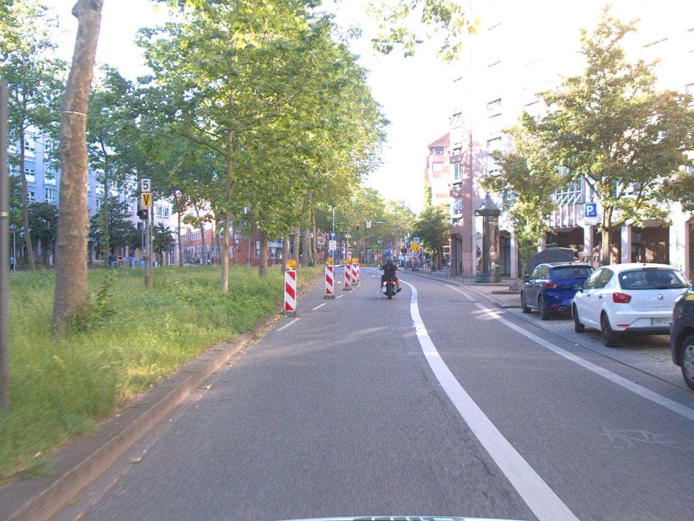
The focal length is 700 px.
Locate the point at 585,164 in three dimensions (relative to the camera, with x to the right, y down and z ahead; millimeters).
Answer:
(8016, -3068, 23273)

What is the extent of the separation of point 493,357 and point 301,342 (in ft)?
11.9

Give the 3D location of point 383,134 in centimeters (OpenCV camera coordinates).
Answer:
(256, -848, 4932)

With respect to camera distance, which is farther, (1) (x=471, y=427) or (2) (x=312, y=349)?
(2) (x=312, y=349)

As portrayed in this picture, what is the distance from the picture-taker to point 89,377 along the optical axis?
6.38 metres

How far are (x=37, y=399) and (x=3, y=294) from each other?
3.22 ft

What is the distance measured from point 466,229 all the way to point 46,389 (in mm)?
51490

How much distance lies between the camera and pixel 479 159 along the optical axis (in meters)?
54.2

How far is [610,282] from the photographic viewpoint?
1287 cm

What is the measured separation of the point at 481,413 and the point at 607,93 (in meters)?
18.0

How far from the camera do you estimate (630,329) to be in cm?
1213

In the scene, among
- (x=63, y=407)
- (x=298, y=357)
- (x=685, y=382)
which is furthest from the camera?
(x=298, y=357)

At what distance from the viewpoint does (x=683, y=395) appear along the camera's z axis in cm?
812

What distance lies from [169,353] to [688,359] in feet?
21.6

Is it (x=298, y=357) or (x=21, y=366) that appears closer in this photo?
(x=21, y=366)

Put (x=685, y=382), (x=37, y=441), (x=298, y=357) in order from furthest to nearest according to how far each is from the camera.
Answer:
(x=298, y=357) > (x=685, y=382) > (x=37, y=441)

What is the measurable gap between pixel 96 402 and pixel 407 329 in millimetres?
9980

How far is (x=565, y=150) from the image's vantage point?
77.2 feet

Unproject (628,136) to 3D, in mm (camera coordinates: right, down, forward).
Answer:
(9937, -4161, 24341)

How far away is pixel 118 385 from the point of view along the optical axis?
6.72 meters

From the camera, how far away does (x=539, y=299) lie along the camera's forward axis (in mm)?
18723

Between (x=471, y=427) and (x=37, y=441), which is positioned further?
(x=471, y=427)

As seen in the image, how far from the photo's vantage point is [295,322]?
16.7 metres
